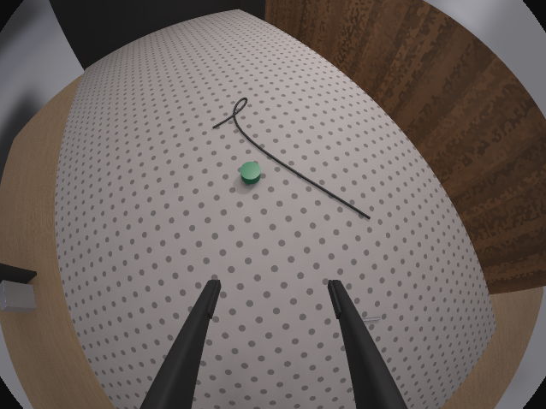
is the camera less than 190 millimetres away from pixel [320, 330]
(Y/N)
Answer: N
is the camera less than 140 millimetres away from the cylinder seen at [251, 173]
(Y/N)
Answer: N
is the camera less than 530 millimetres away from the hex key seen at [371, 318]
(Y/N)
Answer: Y
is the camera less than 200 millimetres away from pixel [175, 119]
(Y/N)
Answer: N
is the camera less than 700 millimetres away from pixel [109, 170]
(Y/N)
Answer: Y
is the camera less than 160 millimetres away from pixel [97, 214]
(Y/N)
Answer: N
